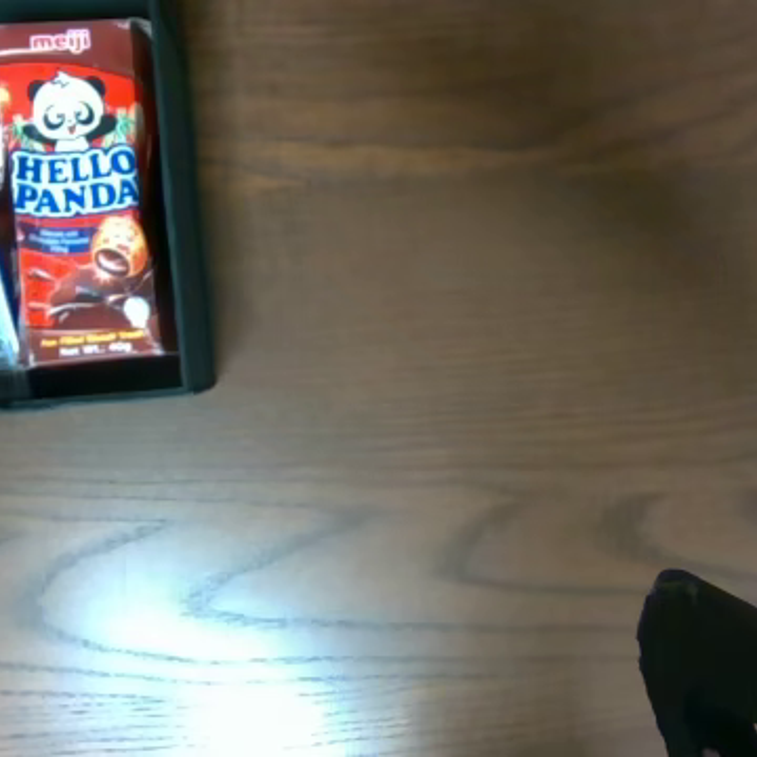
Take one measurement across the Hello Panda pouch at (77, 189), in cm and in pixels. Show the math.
True span ~ 5.7 cm
Opposite edges: (10, 196), (146, 183)
Span in pixels = sqrt((146 - 10)**2 + (196 - 183)**2) = 137 px
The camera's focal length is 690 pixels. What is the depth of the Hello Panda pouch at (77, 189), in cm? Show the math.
Depth = focal length * true span / span in pixels = 690 * 5.7 / 137 = 28.7 cm
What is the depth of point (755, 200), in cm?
37.4
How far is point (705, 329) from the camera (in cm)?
37.5
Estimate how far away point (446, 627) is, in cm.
37.6
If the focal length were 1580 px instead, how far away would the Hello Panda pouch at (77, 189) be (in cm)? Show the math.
Depth = focal length * true span / span in pixels = 1580 * 5.7 / 137 = 65.7 cm
